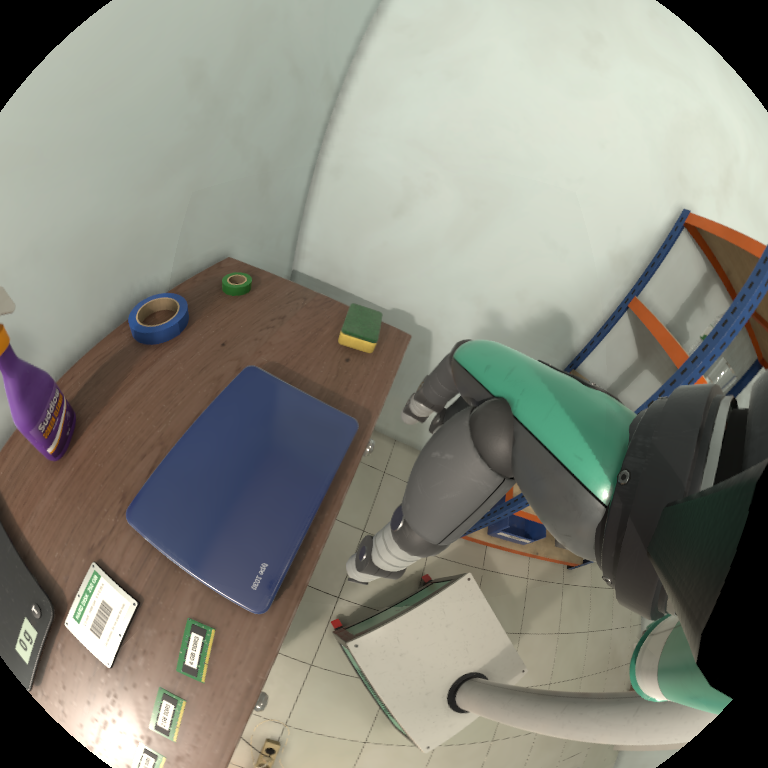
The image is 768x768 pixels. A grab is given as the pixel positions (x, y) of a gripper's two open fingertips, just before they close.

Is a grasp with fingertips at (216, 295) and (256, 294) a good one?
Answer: No

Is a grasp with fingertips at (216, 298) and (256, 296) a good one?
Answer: No

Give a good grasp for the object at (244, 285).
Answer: [[217, 287], [255, 285]]

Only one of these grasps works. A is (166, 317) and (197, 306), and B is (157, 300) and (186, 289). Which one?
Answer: A

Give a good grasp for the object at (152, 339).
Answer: [[167, 317], [195, 305]]

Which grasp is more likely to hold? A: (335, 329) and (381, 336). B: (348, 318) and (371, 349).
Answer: A

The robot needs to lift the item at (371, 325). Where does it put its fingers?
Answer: [[338, 323], [381, 337]]

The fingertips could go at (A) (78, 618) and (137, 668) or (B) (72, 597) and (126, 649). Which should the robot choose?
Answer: B

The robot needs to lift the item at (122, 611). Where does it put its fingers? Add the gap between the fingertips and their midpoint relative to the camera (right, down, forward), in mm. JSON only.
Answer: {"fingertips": [[72, 595], [132, 637]], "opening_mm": 87, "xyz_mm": [-287, 236, 105]}

